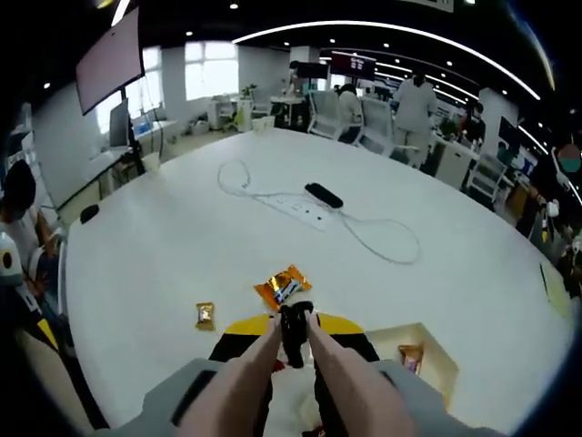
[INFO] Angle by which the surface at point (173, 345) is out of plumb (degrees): 90
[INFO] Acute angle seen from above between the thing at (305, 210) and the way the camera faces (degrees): 57
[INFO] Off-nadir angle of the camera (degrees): 50
